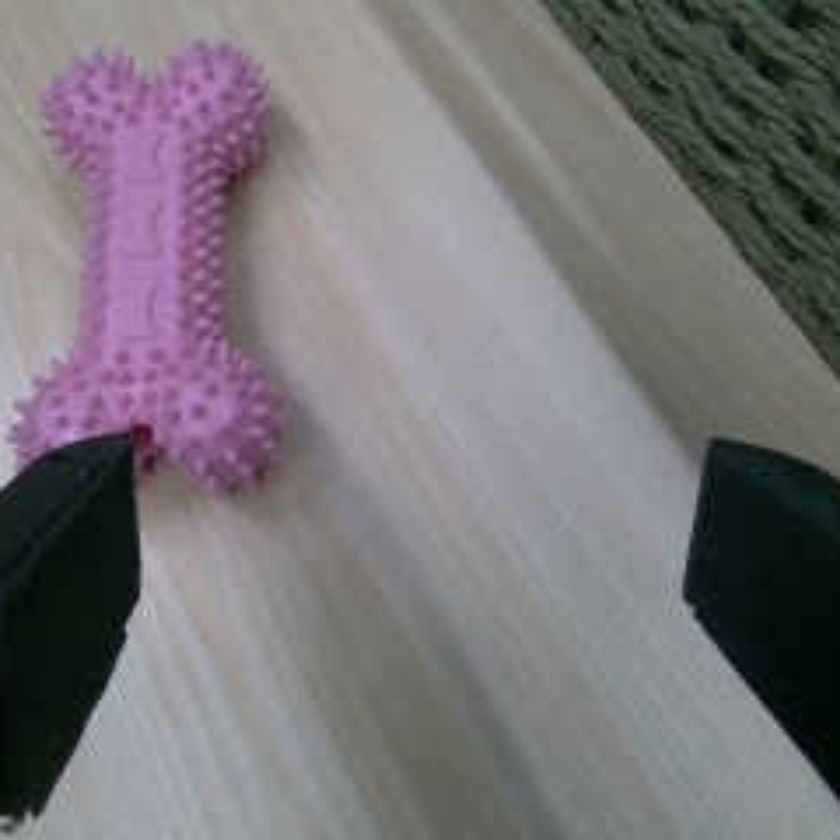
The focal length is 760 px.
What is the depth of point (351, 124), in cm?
21.4
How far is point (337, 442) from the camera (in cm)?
18.2
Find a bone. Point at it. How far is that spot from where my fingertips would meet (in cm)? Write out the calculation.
Where the fingertips would meet: at (398, 464), depth: about 11.2 cm
Bone: at (148, 271), depth: about 17.0 cm
Forward = object depth - fingertip depth = 17.0 - 11.2 = 5.8 cm
Right of the fingertips: about -5.1 cm
Down from the fingertips: about -4.0 cm
Straight-line distance = sqrt(forward^2 + right^2 + down^2) = sqrt(5.8^2 + (-5.1)^2 + (-4.0)^2) = 8.7 cm
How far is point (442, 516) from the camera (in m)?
0.17
